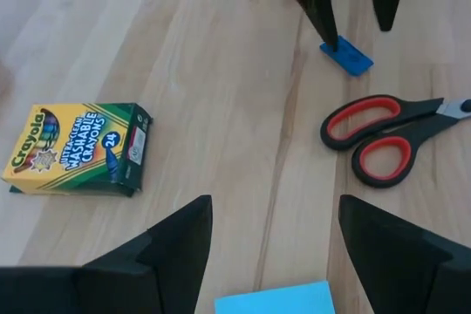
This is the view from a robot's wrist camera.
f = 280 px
[request] Splitting the photo into two halves along a vertical line through the gripper, is the red-handled scissors missing from the left or right part?
[reply] left
[request] Would shifting the gripper to the left, as the camera sees it, shrink its sideways misalignment with the red-handled scissors?
[reply] no
[request] If this photo were placed immediately to the right of another photo, would the yellow-green crayon box at 78,156 be closer to the join than to this photo's outer edge?
[reply] yes
